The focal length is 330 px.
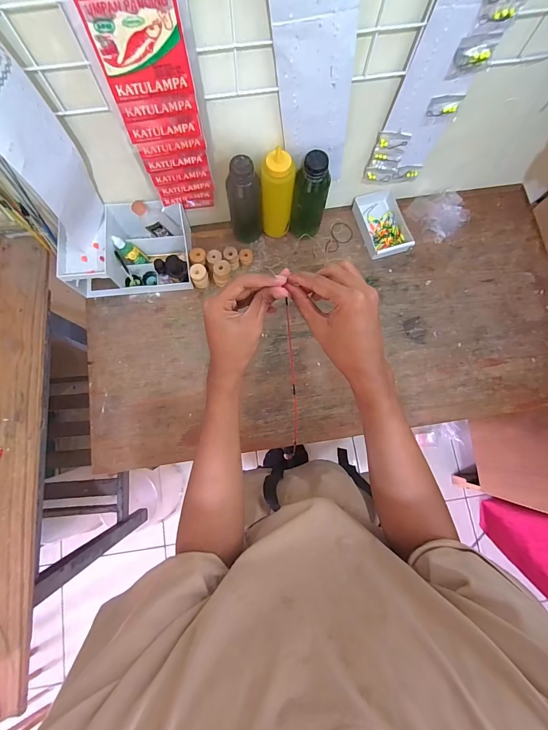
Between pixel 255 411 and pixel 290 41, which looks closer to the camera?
pixel 290 41

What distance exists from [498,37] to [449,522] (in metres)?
0.582

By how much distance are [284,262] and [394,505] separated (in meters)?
0.526

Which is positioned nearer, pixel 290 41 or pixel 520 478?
pixel 290 41

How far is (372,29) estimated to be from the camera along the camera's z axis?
1.329 feet

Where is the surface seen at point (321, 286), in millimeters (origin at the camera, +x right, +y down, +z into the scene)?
(46, -78, 326)

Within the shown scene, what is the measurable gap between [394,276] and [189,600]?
0.662 metres

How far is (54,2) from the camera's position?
0.330 m

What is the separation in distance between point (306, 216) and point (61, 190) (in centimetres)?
42.2

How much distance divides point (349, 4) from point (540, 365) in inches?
26.65

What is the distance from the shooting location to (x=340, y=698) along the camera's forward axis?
0.674ft

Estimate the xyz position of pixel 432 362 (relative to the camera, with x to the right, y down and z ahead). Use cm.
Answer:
(32.2, -0.7, 68.3)

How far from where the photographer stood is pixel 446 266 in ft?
2.372

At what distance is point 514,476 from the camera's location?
0.972 metres

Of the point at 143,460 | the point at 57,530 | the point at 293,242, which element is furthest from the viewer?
the point at 57,530

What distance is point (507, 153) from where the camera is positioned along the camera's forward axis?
654 mm

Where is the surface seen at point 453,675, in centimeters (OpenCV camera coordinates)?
(11.1, 19.2, 21.2)

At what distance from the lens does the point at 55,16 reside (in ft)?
1.145

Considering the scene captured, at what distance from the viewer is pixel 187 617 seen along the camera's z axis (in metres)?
0.269

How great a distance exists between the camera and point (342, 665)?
0.743 ft

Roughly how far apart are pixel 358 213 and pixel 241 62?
371mm

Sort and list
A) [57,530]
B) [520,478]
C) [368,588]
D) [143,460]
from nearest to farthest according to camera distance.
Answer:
1. [368,588]
2. [143,460]
3. [520,478]
4. [57,530]
